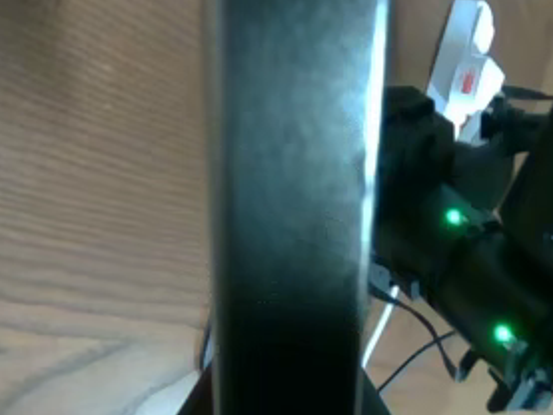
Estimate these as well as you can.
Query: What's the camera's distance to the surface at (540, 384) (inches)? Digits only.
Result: 11.1
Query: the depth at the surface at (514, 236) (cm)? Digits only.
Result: 27.6
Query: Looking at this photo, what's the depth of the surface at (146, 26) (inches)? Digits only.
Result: 11.4
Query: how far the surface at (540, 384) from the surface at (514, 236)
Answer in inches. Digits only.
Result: 2.5
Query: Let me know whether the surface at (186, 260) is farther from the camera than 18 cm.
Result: yes
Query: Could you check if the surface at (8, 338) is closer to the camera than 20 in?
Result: yes
